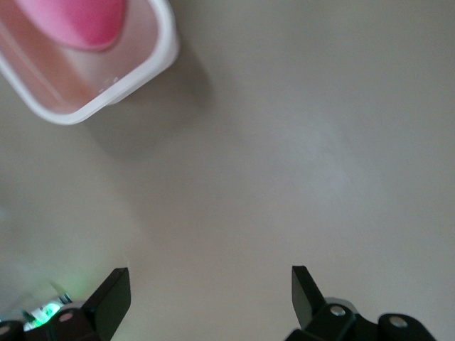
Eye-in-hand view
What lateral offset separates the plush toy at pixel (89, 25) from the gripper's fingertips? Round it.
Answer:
Roughly 20 cm left for the plush toy at pixel (89, 25).
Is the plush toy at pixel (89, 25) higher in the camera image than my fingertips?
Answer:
Yes.
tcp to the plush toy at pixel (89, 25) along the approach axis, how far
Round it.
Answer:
28 cm.
